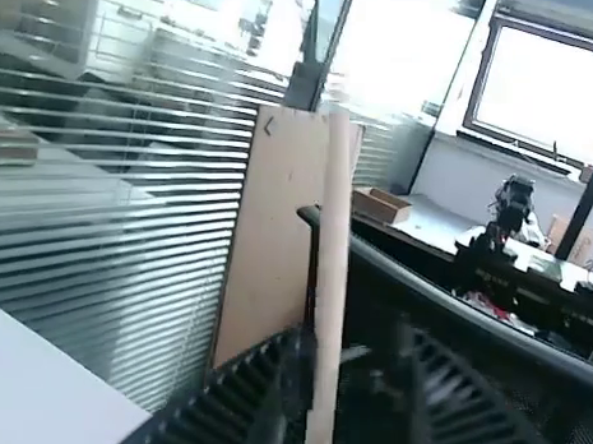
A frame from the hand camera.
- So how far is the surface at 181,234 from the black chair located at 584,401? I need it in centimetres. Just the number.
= 80.8
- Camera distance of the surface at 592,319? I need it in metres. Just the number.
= 1.127
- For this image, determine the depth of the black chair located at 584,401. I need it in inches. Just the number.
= 19.4
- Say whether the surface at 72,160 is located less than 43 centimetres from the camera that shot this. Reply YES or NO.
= NO
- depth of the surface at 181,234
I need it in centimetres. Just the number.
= 113.0
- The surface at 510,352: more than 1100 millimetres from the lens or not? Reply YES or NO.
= NO
